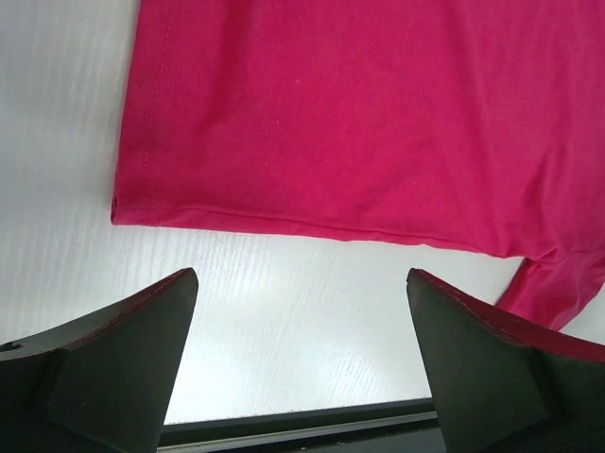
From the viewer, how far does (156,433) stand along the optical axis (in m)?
0.11

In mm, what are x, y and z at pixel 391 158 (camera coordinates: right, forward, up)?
(58, 247, 50)

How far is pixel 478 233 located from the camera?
1.012ft

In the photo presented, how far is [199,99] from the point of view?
0.600ft

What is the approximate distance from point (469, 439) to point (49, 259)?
191 millimetres

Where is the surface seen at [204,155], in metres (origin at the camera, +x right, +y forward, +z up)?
(-0.052, 0.192, 0.040)

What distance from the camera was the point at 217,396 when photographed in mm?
252

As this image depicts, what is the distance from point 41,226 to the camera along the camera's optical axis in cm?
17.3

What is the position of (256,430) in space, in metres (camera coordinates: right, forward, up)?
(-0.037, 0.279, -0.150)

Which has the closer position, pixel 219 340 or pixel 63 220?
pixel 63 220

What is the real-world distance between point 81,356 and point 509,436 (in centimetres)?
8.8

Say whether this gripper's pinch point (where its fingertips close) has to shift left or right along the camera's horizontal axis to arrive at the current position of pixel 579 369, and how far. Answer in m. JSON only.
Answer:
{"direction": "right", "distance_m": 0.043}

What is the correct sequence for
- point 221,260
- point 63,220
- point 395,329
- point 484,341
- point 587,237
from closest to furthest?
point 484,341, point 63,220, point 221,260, point 395,329, point 587,237

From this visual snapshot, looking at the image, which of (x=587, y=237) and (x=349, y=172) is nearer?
(x=349, y=172)

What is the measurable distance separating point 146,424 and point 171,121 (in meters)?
0.14

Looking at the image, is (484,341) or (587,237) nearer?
(484,341)

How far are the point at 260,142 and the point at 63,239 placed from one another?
110mm

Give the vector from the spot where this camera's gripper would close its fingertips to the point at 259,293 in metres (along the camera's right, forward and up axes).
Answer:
(-0.028, 0.089, -0.022)

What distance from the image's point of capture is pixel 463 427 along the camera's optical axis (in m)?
0.10

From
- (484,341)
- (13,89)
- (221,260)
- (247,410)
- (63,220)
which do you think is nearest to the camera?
(484,341)

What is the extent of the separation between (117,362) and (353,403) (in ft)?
0.89

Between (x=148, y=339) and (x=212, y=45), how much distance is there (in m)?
0.14

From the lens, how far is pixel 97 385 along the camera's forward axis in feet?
0.26

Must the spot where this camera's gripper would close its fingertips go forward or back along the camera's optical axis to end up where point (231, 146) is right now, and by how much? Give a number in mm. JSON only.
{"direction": "forward", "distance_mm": 48}

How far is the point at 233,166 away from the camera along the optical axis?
202 mm

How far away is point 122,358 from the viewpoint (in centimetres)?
8.9

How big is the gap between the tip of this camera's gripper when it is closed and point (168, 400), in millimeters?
64
